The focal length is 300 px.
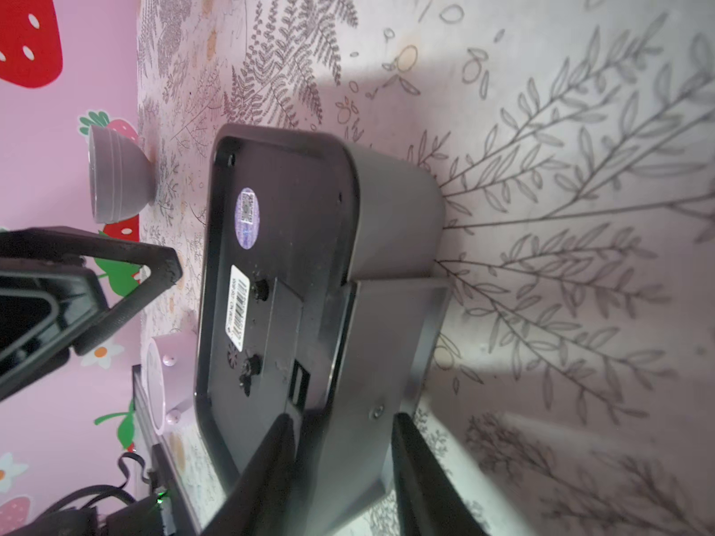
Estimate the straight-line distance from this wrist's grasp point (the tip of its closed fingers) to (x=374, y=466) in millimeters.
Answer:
22

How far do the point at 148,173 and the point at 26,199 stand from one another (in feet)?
0.781

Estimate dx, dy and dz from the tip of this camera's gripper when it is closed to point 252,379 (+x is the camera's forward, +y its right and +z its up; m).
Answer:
(0.025, -0.039, 0.007)

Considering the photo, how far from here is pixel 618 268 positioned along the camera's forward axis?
0.070 metres

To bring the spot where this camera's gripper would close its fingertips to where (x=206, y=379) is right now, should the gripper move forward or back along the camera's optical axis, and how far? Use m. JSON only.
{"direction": "forward", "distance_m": 0.065}

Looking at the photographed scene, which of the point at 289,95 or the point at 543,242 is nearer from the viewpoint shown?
the point at 543,242

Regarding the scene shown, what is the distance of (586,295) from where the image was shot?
7.4 cm

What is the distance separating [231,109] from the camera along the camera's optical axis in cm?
21.2

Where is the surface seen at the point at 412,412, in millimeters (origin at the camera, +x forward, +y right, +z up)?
(106, 19, -47)

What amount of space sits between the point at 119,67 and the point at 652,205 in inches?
27.63

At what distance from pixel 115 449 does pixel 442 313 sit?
2.512ft

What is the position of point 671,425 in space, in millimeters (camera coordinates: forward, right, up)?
(66, 65, -30)

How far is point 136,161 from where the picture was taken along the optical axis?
0.368m

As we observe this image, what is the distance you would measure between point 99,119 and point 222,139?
0.553m

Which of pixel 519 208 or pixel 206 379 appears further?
pixel 206 379

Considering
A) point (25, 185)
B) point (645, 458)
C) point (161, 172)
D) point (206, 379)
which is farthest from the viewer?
point (25, 185)

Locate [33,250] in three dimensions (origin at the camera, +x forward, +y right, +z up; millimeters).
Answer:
(121, -138, 7)

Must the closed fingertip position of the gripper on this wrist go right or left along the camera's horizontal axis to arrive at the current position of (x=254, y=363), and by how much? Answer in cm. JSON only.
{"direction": "left", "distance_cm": 3.7}

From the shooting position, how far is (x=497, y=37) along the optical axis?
85 mm

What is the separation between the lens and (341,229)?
0.242 feet

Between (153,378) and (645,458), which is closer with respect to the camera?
(645,458)

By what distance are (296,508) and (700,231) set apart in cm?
11.6

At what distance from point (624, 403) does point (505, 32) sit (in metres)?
0.092

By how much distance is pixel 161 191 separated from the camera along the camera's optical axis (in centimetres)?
37.3

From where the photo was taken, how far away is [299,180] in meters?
0.093

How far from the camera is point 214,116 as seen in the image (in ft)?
0.773

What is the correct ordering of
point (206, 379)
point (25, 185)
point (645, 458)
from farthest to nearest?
point (25, 185) → point (206, 379) → point (645, 458)
